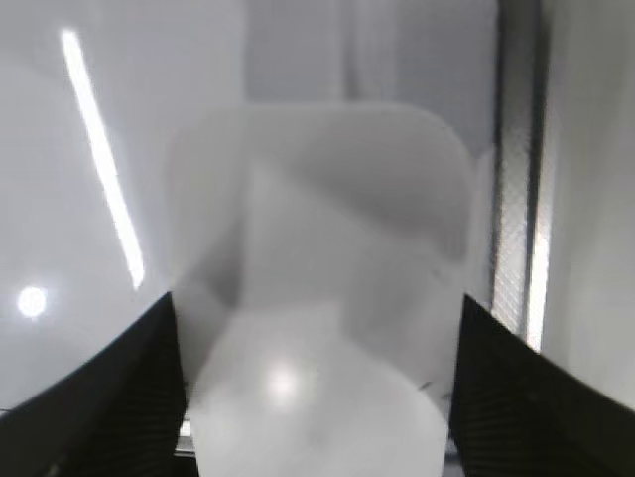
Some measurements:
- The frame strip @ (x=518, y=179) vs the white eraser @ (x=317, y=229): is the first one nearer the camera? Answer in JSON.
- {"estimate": false}
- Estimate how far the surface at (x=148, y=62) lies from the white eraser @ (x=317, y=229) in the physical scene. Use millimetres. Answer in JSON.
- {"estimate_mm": 92}
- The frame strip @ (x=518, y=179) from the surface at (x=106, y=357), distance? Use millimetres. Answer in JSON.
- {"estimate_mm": 129}
